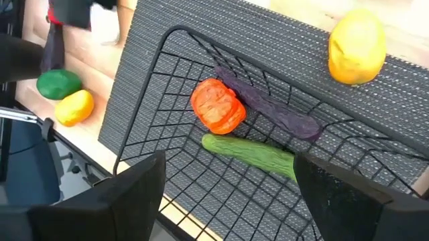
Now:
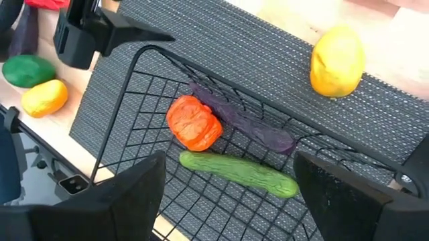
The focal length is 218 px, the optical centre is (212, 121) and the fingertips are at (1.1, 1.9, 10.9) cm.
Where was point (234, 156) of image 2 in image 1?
[256, 141]
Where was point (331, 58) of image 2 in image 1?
[350, 44]
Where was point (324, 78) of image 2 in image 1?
[343, 65]
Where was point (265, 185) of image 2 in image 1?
[287, 171]
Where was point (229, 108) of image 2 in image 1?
[254, 93]
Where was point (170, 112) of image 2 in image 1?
[195, 94]
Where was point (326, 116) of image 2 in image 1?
[349, 104]
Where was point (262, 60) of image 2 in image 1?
[277, 53]
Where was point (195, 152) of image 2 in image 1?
[217, 135]
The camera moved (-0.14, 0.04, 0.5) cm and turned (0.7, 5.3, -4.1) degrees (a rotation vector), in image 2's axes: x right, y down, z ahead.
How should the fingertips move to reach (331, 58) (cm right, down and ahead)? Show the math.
In image 1: (350, 44)
Lens distortion: small
Without the rotation = (350, 44) rotated by (-0.7, -5.3, 4.1) degrees = (327, 60)
Disparity in x = 327 − 331 = -4 px, too small to triangulate
Estimated depth ≈ 23.4 cm
Right of the camera ≈ 13.0 cm
Down from the camera ≈ -6.9 cm
From the fingertips = (right, down, depth) − fingertips = (13.0, -6.9, 23.4) − (1.1, 1.9, 10.9) = (11.9, -8.8, 12.5) cm
Would the fingertips close on that exact spot? no
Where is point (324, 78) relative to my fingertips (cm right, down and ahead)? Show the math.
In image 1: (343, 65)
Lens distortion: small
Without the rotation = (343, 65) rotated by (-0.7, -5.3, 4.1) degrees = (320, 79)
Disparity in x = 320 − 324 = -4 px, too small to triangulate
Estimated depth ≈ 24.2 cm
Right of the camera = (x − centre x) × depth / focal length = (324 − 212) × 24.2 / 218 = 12.4 cm
Down from the camera = (y − centre y) × depth / focal length = (78 − 121) × 24.2 / 218 = -4.8 cm
From the fingertips = (right, down, depth) − fingertips = (12.4, -4.8, 24.2) − (1.1, 1.9, 10.9) = (11.3, -6.7, 13.3) cm
Would the fingertips close on that exact spot? no
